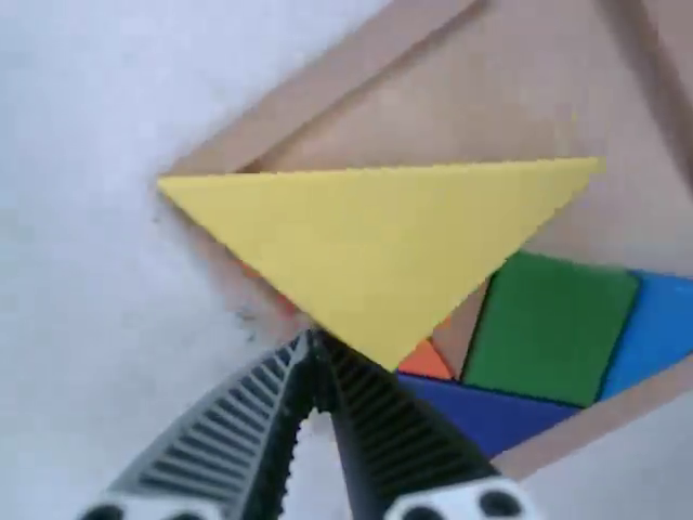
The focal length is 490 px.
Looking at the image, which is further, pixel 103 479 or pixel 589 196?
pixel 103 479

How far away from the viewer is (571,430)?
5.46 inches

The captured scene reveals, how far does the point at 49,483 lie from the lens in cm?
15.1

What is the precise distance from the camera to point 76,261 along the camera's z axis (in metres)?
0.132

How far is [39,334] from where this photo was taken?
13.8 centimetres

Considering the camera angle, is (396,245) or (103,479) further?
(103,479)

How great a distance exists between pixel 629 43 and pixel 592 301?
0.204ft

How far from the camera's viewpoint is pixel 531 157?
12.1 centimetres

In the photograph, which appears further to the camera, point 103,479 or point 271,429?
point 103,479

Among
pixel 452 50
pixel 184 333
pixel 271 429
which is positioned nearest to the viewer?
pixel 271 429

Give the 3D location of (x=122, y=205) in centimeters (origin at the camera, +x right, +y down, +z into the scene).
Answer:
(-5.8, -1.5, 12.8)

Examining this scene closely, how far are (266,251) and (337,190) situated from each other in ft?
0.075

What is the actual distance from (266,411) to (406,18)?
92 mm

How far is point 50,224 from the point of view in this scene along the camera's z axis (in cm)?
13.0

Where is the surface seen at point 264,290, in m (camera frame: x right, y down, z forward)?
(-0.022, 0.008, 0.132)

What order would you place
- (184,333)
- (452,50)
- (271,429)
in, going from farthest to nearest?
(184,333)
(452,50)
(271,429)

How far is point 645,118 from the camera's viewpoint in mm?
118

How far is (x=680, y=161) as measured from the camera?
0.120 m

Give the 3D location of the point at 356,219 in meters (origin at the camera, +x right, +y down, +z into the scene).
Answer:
(0.003, -0.010, 0.116)

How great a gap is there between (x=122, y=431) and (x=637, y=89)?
165 mm

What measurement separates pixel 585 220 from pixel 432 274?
0.042m

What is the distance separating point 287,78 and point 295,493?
11.9 cm

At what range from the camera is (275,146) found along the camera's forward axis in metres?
0.123
